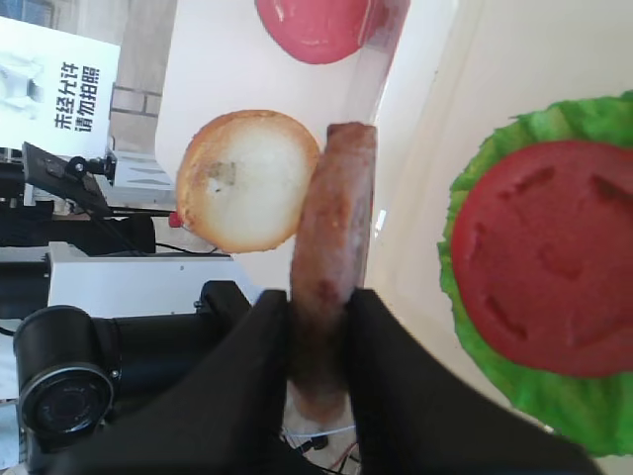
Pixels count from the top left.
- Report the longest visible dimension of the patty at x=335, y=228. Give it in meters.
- approximately 0.075m
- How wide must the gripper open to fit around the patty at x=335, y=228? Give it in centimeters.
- approximately 1.7cm
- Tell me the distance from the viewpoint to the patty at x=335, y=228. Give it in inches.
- approximately 4.3in
